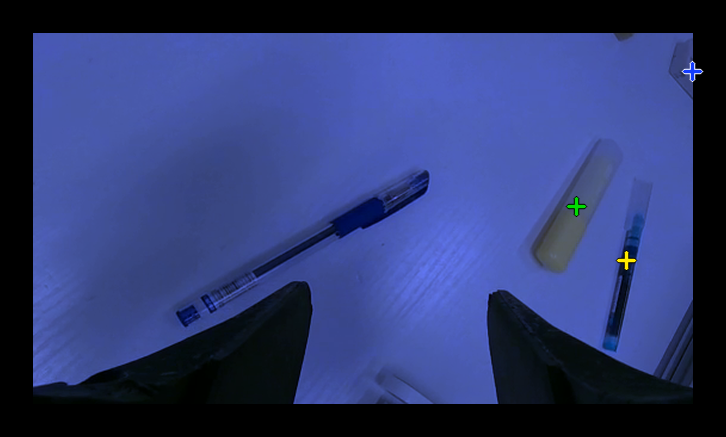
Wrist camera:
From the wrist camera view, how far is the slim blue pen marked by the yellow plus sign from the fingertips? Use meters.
0.281 metres
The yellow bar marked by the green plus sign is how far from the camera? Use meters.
0.327 metres
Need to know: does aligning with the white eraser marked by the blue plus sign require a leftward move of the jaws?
No
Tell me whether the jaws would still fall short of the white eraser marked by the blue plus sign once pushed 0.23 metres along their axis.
Yes
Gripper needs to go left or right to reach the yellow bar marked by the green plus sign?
Right
